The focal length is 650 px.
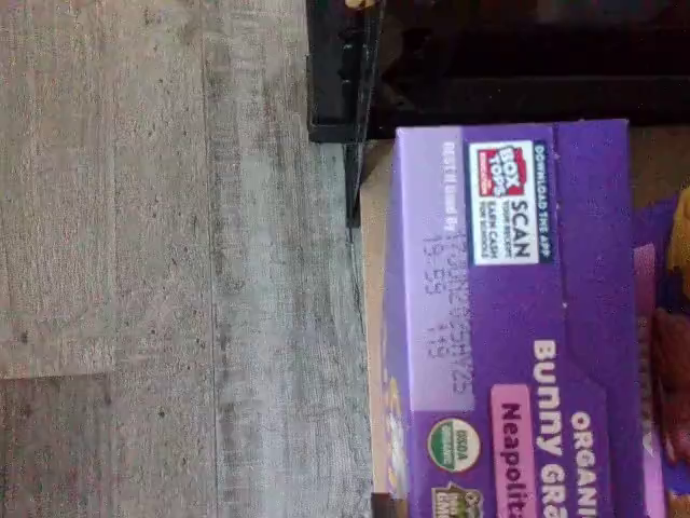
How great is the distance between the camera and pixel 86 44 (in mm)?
411

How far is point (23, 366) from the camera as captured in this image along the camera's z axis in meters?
0.384

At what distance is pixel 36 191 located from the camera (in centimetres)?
39.9

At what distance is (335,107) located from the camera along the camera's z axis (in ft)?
1.184

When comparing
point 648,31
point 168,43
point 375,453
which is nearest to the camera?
point 648,31

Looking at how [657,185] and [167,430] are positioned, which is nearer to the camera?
[657,185]

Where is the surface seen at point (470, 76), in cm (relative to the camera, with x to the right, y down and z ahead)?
(5.1, -8.4, 28.4)

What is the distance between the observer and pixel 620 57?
0.293 metres

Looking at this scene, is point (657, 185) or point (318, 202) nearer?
point (657, 185)

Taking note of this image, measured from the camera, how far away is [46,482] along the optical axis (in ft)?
1.235

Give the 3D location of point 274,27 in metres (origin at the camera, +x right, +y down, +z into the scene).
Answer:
(-0.051, -0.156, 0.419)

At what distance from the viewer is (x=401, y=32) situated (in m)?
0.244

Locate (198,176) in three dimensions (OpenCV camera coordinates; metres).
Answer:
(-0.097, -0.058, 0.405)

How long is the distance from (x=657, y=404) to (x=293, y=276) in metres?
0.223

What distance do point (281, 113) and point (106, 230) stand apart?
130 millimetres

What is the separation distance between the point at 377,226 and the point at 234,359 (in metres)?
0.129

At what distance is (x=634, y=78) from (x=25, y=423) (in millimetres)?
370

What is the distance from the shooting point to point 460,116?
305mm

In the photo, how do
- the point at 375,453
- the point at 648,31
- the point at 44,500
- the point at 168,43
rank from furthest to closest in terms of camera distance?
the point at 168,43 > the point at 44,500 > the point at 375,453 > the point at 648,31

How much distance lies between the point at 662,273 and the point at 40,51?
0.379m

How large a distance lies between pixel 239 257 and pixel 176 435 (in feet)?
0.365

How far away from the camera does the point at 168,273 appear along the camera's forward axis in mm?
396
